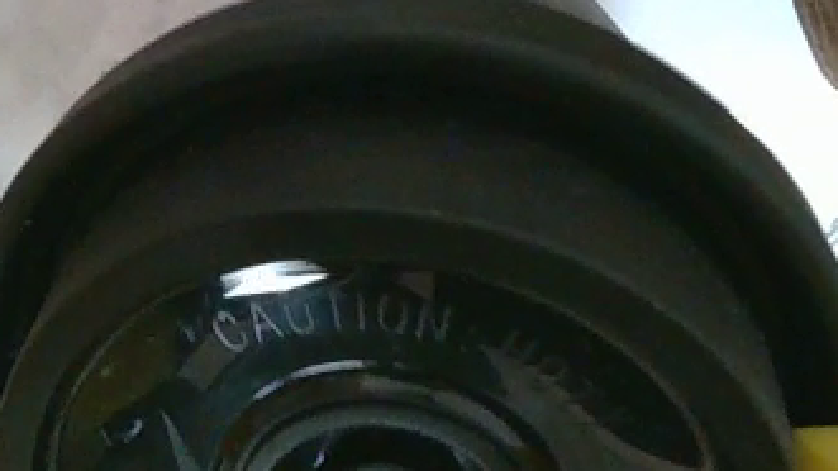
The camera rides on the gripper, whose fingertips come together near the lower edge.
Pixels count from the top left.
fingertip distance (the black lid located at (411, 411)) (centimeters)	2
